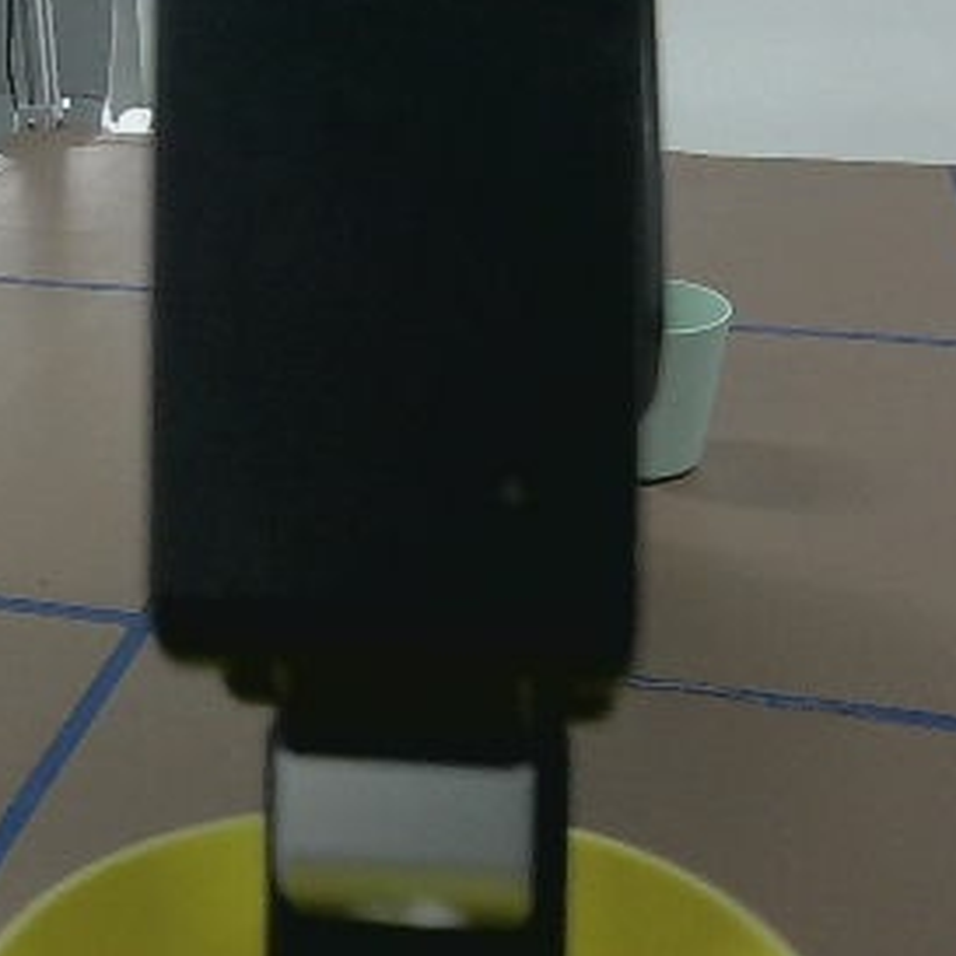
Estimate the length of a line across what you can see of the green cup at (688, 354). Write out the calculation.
Actual size: about 9.8 cm
Endpoints: (666, 478), (701, 285)
Size in pixels = sqrt((701 - 666)^2 + (478 - 285)^2) = 196 px
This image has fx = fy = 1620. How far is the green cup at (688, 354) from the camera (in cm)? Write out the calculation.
Depth = focal length * actual size / size in pixels = 1620 * 9.8 / 196 = 81.0 cm
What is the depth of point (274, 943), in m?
0.144
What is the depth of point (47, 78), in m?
1.453
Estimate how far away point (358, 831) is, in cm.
13.5
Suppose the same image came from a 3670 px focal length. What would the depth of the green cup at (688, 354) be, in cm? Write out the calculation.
Depth = focal length * actual size / size in pixels = 3670 * 9.8 / 196 = 183.5 cm
